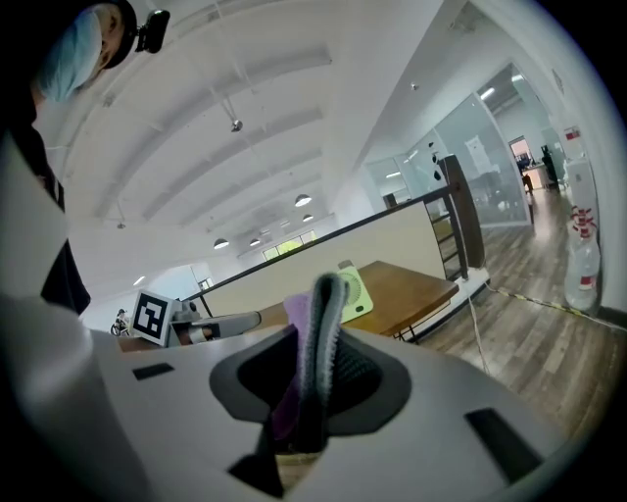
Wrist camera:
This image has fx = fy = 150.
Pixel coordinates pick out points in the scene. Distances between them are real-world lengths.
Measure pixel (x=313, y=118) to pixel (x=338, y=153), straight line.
3.2 feet.
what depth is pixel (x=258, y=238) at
19.7 feet.
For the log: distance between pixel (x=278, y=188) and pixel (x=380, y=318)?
16.4 feet.
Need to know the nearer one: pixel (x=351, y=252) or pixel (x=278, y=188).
Pixel (x=351, y=252).
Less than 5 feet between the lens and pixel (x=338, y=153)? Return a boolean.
False
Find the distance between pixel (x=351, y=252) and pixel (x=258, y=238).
19.0 feet.
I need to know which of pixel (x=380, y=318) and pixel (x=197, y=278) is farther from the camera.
Pixel (x=197, y=278).
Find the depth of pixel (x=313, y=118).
8.5 feet.
